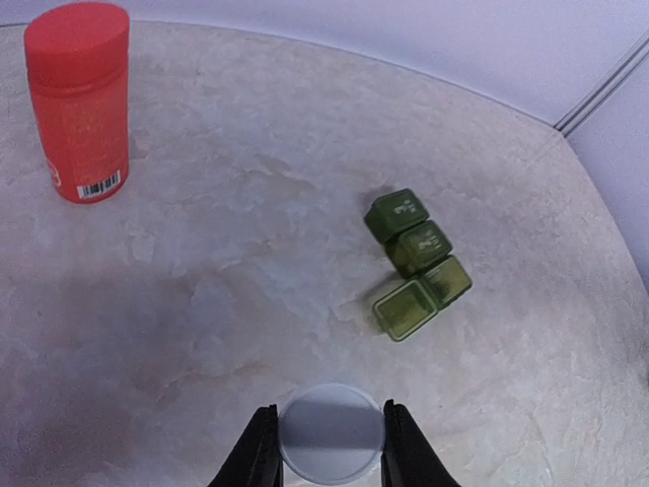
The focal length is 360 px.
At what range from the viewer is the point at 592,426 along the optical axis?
253 mm

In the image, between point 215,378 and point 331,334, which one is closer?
point 215,378

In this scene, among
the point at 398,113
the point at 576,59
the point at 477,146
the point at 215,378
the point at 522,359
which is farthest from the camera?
the point at 576,59

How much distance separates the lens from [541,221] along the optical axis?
381mm

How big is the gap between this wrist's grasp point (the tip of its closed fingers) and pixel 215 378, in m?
0.10

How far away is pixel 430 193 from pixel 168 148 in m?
0.22

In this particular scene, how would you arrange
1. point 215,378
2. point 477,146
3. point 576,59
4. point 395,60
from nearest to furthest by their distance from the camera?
1. point 215,378
2. point 477,146
3. point 395,60
4. point 576,59

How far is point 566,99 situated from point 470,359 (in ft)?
2.25

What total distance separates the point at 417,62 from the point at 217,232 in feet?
1.40

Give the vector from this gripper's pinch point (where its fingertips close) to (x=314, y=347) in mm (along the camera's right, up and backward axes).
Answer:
(-7, -8, -104)

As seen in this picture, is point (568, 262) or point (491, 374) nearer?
point (491, 374)

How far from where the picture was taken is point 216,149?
243 mm

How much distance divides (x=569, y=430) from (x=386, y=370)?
20.6cm

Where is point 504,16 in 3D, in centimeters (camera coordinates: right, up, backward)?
(26.8, 34.0, -41.5)

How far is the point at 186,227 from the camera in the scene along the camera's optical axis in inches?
8.04

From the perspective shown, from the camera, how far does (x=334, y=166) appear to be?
28.0 cm

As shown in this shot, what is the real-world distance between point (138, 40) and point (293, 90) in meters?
0.17

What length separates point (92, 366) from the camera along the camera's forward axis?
14.5 cm

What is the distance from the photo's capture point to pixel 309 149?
0.28 metres

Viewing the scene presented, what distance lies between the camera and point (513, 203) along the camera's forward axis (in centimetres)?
37.1

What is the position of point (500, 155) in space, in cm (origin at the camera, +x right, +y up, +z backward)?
(22.8, 11.5, -42.0)

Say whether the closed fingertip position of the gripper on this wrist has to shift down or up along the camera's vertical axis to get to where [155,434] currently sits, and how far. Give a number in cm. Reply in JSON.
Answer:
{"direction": "down", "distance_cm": 4.1}

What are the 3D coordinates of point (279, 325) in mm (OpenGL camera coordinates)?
(-26, -46, -197)

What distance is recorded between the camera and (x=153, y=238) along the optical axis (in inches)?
7.56

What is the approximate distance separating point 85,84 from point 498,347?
313mm

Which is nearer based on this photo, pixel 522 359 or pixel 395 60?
pixel 522 359

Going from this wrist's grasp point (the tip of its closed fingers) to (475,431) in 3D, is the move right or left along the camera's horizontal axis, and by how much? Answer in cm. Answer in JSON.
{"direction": "right", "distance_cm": 10.1}
